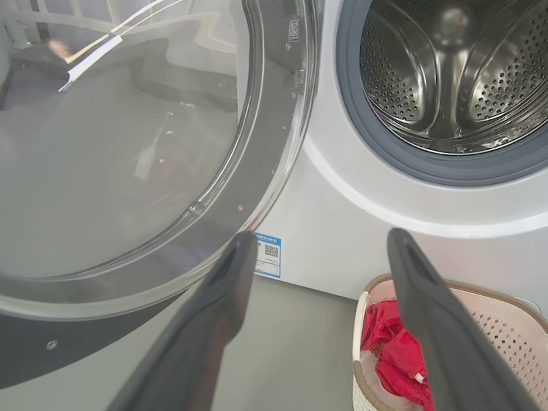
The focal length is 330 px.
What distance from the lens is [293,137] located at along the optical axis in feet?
1.098

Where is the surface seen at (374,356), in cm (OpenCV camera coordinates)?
(16.2, 24.4, 50.7)

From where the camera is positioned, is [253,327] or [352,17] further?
[253,327]

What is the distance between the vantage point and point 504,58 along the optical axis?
593mm

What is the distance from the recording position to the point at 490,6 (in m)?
0.570

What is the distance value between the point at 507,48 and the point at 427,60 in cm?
15.5

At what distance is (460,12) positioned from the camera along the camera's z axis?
601 millimetres

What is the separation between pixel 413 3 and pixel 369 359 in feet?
2.299

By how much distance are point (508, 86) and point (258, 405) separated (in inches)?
29.95

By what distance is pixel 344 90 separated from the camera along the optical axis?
0.438m

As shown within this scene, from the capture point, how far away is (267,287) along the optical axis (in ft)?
2.173

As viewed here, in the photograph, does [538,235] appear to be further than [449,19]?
No

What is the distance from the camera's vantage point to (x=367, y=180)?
0.502 m

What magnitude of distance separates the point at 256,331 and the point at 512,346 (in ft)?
1.459

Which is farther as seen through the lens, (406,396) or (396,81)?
(396,81)

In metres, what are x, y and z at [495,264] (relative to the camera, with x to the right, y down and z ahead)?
(0.347, 0.093, 0.464)

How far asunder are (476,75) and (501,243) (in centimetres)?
39.8

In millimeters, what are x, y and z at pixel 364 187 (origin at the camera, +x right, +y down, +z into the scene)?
(147, -30, 511)

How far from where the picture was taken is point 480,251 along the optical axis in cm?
46.4

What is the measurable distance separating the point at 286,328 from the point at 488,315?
0.353m

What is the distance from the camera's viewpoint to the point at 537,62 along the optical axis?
0.556 metres
